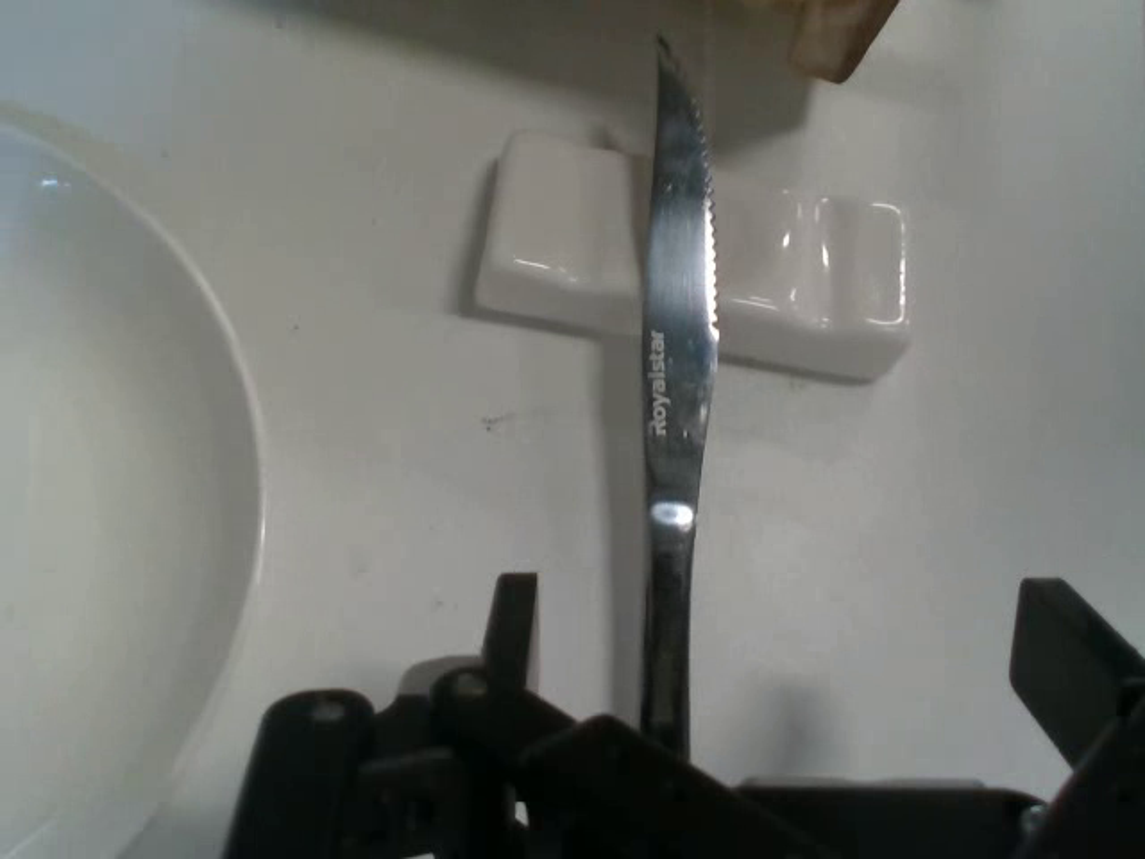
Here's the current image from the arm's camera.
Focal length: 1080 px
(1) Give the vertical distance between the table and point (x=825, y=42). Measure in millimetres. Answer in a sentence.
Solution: It's 31 millimeters up.
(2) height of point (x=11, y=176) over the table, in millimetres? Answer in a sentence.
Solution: Its height is 23 millimeters.
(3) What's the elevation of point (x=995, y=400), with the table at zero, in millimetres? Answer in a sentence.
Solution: Its height is 0 millimeters.
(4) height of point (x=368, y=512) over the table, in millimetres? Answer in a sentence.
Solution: It's 0 millimeters up.
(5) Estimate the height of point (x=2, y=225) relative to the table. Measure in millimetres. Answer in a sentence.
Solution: It's 15 millimeters up.
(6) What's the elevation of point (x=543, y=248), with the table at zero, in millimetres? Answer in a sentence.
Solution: Its height is 18 millimeters.
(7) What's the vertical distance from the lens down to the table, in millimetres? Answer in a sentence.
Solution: It's 244 millimeters up.
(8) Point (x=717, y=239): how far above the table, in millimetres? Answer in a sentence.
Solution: It's 20 millimeters up.
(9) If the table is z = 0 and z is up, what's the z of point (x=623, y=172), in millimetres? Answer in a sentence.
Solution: It's 17 millimeters up.
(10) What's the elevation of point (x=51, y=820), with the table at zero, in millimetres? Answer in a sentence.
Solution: Its height is 15 millimeters.
